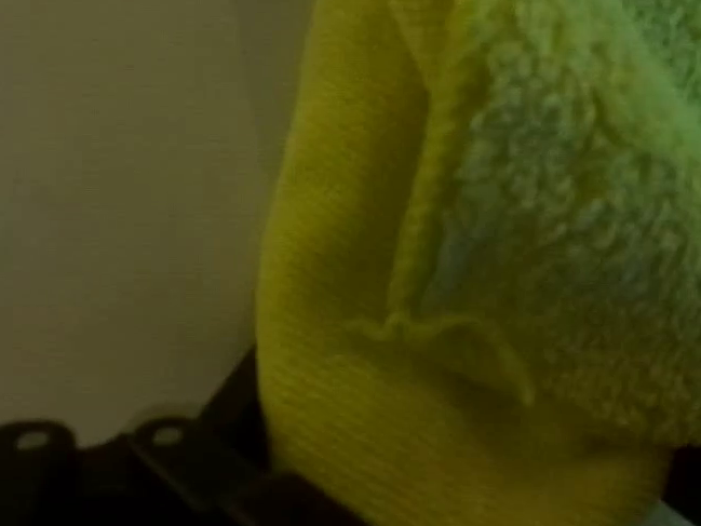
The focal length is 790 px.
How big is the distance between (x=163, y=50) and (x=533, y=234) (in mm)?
76

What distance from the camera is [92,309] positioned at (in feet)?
0.517

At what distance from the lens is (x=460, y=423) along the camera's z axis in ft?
0.432

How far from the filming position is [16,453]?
0.106m

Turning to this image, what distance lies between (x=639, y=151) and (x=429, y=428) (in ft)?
0.176

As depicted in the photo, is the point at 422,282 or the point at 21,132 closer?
the point at 422,282

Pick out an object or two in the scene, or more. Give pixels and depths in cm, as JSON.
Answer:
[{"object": "folded cloth", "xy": [462, 419], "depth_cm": 13.2}]

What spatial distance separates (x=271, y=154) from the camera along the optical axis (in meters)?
0.151

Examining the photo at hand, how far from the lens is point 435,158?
11.2 centimetres

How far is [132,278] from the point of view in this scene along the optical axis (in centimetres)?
15.6

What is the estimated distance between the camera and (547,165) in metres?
0.110

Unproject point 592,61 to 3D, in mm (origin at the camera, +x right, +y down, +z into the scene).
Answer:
(32, -27, 108)

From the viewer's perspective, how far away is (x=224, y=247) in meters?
0.155

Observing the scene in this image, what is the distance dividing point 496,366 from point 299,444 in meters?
0.034

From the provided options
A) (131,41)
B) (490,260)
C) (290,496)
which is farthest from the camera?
(131,41)

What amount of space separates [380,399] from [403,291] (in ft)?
0.063

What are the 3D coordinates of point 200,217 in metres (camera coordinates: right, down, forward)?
(-0.029, -0.009, 0.153)

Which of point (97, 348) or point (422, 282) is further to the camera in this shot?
point (97, 348)
